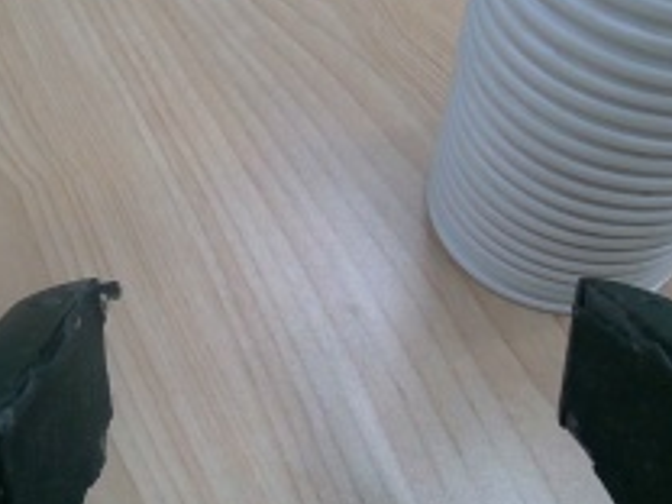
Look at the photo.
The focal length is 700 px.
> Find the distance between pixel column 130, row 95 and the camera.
roughly 227 millimetres
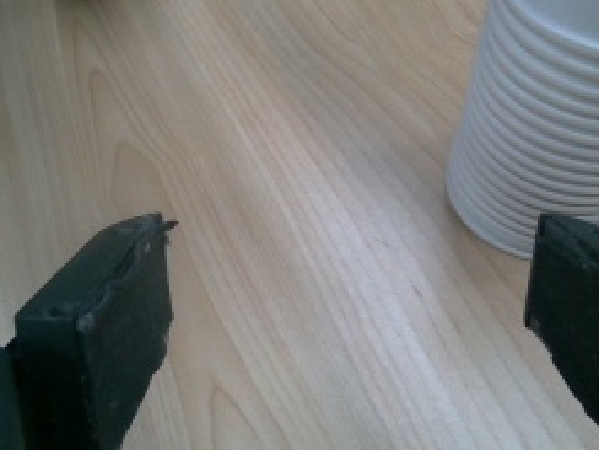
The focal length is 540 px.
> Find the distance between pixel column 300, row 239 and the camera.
roughly 215 millimetres
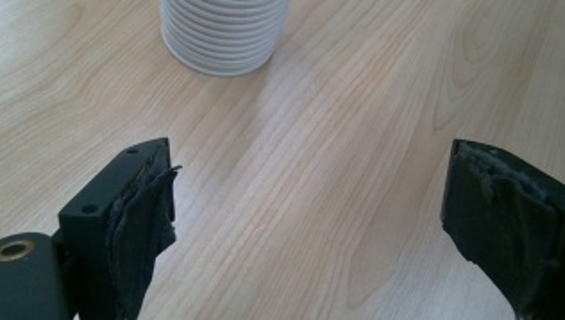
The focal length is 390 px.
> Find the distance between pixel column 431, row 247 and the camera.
roughly 211 millimetres
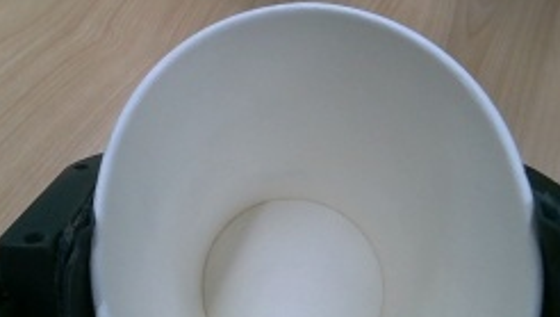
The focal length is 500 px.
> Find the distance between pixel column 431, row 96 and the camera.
roughly 90 millimetres
